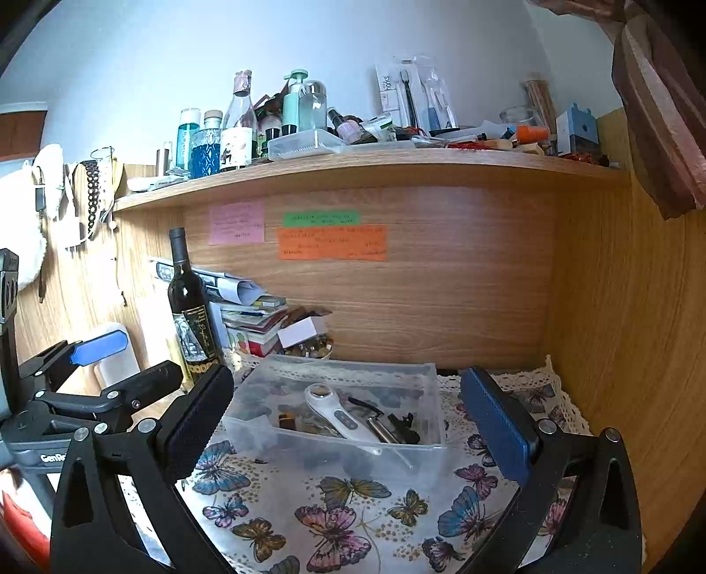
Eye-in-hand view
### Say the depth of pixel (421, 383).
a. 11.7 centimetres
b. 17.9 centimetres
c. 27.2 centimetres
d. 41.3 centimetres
d

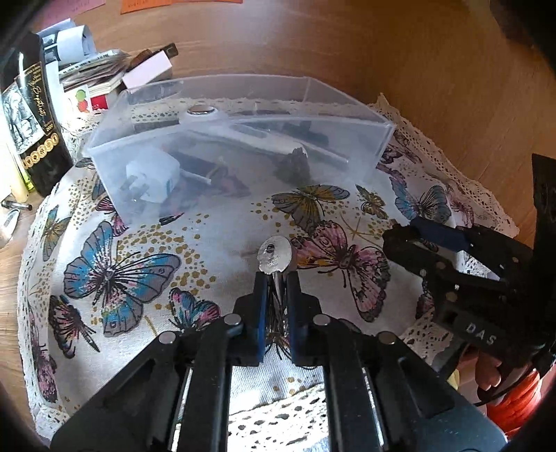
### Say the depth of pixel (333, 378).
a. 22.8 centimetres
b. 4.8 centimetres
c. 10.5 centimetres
b

